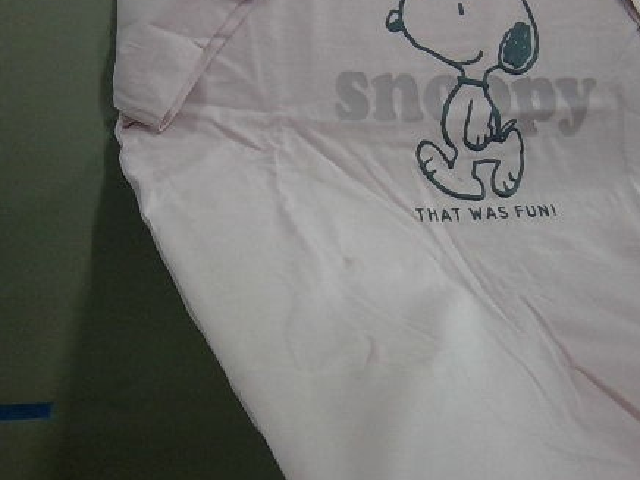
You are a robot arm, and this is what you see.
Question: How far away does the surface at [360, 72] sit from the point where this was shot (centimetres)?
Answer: around 49.2 centimetres

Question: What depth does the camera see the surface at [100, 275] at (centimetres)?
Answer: around 44.0 centimetres

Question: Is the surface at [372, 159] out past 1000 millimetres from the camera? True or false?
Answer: false

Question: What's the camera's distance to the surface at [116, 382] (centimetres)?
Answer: around 43.7 centimetres

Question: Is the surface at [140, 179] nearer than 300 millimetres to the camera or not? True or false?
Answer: false

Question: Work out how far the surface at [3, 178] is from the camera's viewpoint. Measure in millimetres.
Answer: around 428 millimetres

